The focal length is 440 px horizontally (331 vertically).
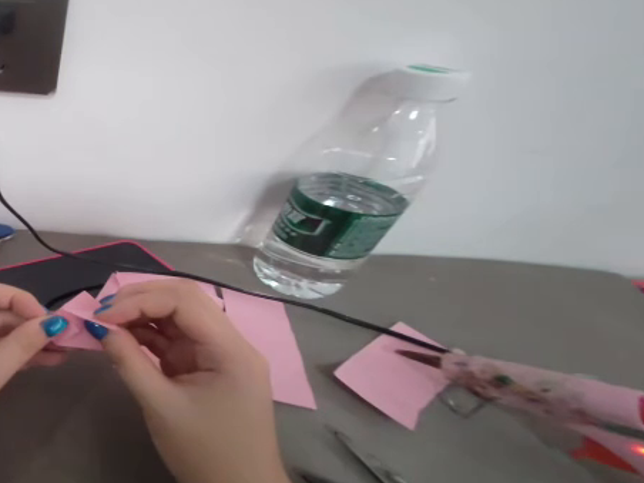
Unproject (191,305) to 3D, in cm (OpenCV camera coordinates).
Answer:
(-5.1, 4.3, 23.3)

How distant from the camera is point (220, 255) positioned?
0.435m

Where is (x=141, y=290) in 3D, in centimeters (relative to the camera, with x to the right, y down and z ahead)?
(-7.7, 3.8, 23.8)

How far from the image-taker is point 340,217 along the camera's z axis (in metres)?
0.353

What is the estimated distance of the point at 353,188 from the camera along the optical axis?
0.376m

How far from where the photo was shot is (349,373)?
35.5 centimetres

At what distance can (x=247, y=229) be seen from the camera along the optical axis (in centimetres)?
44.1

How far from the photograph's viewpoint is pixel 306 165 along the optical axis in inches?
14.16

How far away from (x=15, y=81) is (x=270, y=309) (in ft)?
0.934

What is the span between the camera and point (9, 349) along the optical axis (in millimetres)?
195

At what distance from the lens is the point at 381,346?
1.307 feet

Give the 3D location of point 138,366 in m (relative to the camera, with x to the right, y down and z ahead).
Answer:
(-0.074, 0.083, 0.223)

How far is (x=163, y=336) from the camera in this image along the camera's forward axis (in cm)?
26.7
